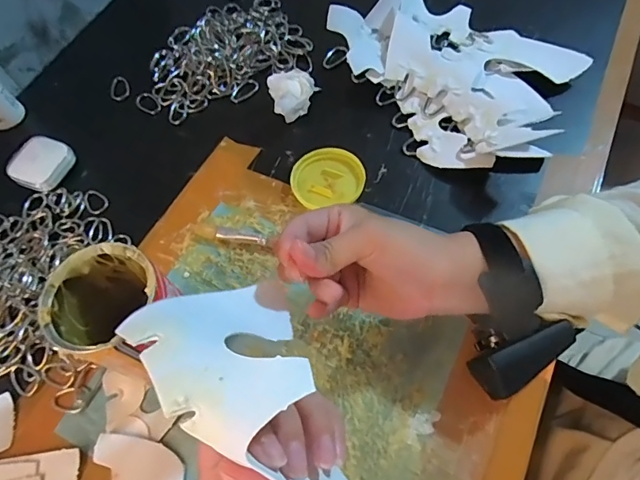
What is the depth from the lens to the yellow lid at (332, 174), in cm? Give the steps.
Edge pixels: (289, 178), (366, 178)
Physical size across the line of sight ≈ 7.1 cm
Apparent size = 366 - 289 = 77 px
Focal length ≈ 450 px
Distance = focal length · physical size / apparent size = 450 · 7.1 / 77 = 41.5 cm
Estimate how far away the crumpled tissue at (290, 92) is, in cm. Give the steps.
Edge pixels: (275, 73), (289, 123)
Physical size across the line of sight ≈ 5.1 cm
Apparent size = √((289 - 275)² + (123 - 73)²) = 52 px
Distance = focal length · physical size / apparent size = 450 · 5.1 / 52 = 44.1 cm
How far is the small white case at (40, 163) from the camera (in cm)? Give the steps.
Edge pixels: (59, 141), (22, 186)
Physical size across the line of sight ≈ 5.7 cm
Apparent size = √((59 - 22)² + (186 - 141)²) = 58 px
Distance = focal length · physical size / apparent size = 450 · 5.7 / 58 = 44.2 cm
